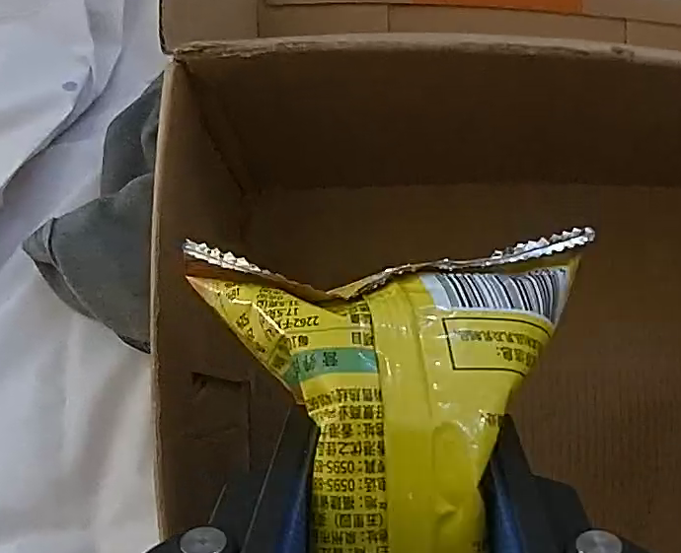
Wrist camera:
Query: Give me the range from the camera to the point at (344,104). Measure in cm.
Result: About 17.8 centimetres from the camera.
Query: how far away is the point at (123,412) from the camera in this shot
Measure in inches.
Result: Its depth is about 10.1 inches.
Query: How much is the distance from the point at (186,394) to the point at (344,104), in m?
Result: I'd say 0.095 metres.
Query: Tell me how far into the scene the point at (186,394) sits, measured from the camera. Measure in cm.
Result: The depth is 15.0 centimetres.
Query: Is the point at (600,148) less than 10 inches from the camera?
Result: Yes
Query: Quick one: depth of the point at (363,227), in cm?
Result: Looks like 24.3 centimetres.
